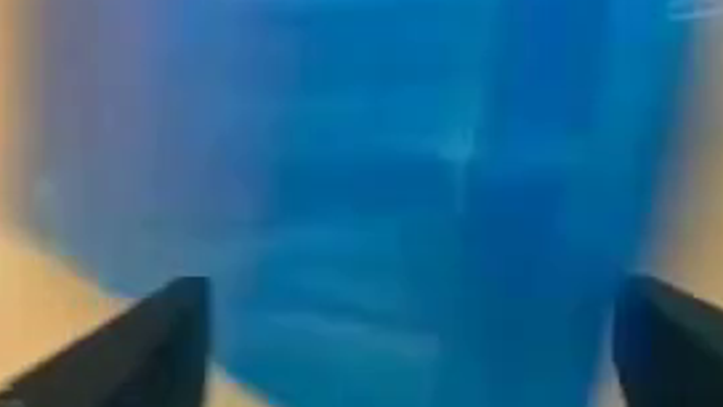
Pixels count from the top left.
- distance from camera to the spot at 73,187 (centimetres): 23.5
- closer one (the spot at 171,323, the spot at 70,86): spot at 171,323
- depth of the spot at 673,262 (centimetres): 19.9
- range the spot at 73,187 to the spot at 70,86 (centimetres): 2.7
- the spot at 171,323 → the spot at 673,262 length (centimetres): 14.2
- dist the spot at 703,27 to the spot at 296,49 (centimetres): 9.1
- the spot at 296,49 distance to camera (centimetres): 20.3
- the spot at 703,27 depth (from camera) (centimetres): 18.7
